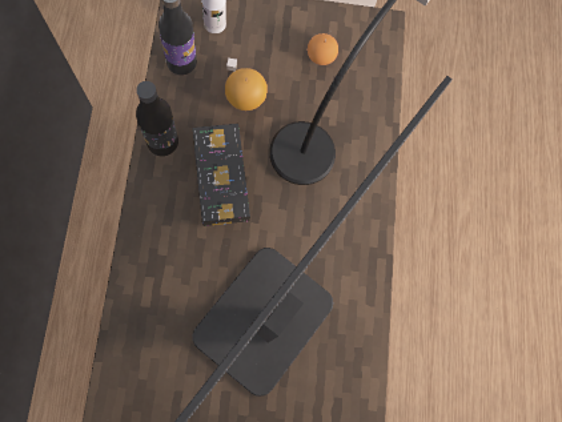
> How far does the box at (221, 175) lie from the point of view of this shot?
111.9cm
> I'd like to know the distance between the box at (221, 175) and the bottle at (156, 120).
16.9cm
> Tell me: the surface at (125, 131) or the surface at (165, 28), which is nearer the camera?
the surface at (165, 28)
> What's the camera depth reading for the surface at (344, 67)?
95.5cm
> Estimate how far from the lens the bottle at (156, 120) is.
101.0cm
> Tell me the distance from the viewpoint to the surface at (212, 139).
113.4cm
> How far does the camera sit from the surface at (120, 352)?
107.1cm
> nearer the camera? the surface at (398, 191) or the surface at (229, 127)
the surface at (229, 127)
